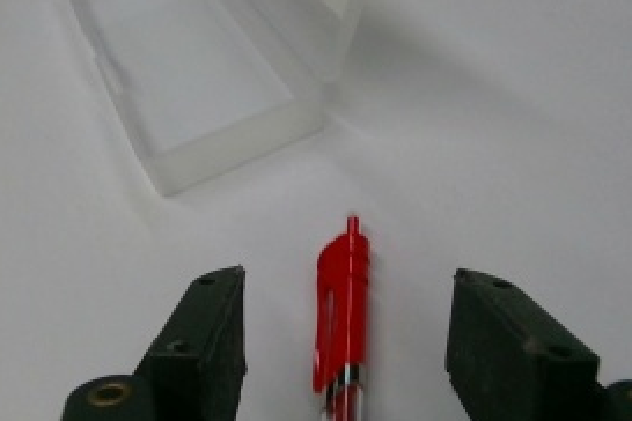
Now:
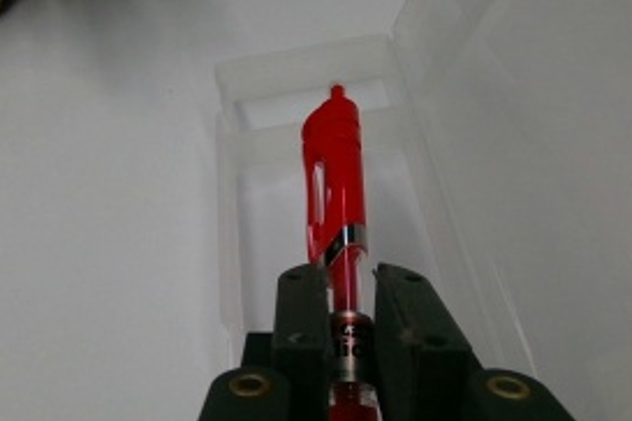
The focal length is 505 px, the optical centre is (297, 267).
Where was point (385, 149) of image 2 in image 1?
out of view
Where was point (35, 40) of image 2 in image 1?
out of view
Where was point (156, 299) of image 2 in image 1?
[40, 68]
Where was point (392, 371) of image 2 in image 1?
on the gripper
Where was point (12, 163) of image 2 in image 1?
out of view
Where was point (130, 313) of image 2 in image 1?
[23, 79]
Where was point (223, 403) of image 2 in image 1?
on the gripper
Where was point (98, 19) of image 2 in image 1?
out of view
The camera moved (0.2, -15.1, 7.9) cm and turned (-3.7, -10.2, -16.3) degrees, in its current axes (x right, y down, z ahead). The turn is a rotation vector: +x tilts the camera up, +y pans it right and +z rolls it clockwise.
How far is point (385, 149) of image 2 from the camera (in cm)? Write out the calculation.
In image 1: out of view, so can't triangulate
Estimated depth ≈ 19.6 cm
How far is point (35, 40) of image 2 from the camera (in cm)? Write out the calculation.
In image 1: out of view, so can't triangulate
Estimated depth ≈ 26.6 cm
